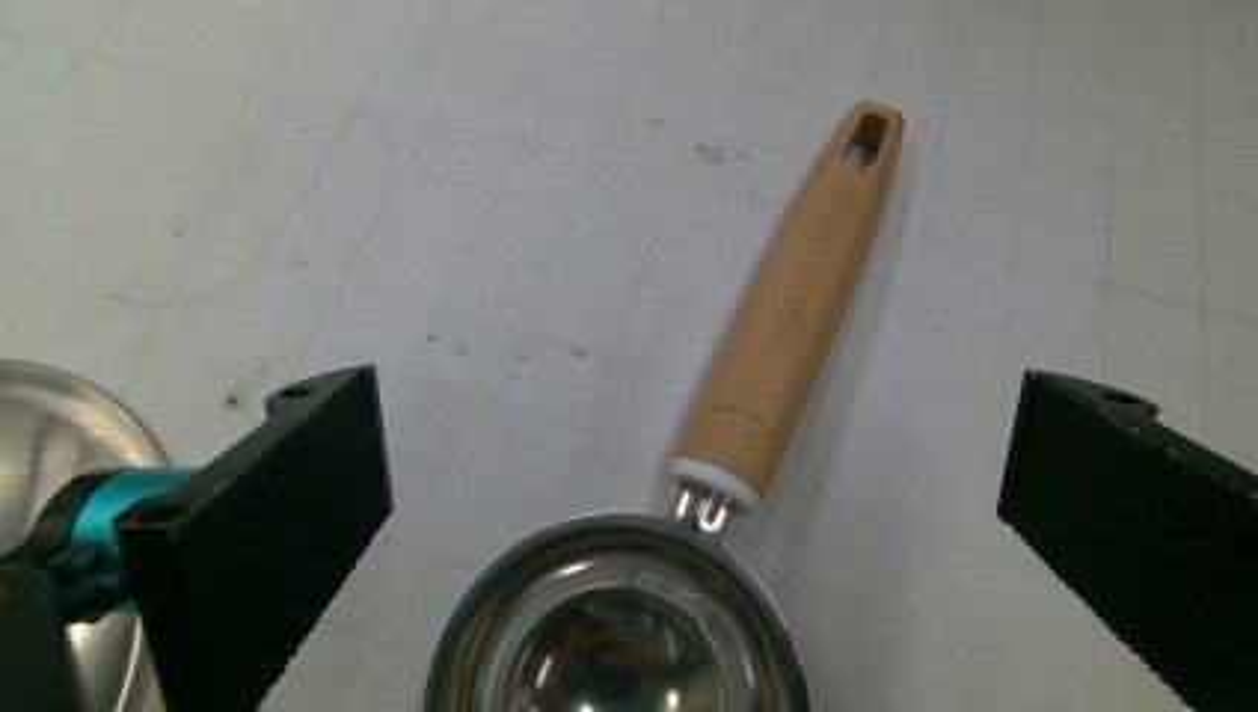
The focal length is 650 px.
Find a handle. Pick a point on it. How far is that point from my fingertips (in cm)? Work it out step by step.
Where the fingertips would meet: at (684, 398), depth: about 11.4 cm
Handle: at (766, 369), depth: about 14.1 cm
Ahead = object depth - fingertip depth = 14.1 - 11.4 = 2.7 cm
Right of the fingertips: about 2.1 cm
Down from the fingertips: about -0.5 cm
Total distance = sqrt(ahead^2 + right^2 + down^2) = sqrt(2.7^2 + 2.1^2 + (-0.5)^2) = 3.5 cm
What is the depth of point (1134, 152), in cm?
18.7
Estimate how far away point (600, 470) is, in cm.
15.3
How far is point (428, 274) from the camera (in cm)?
17.6
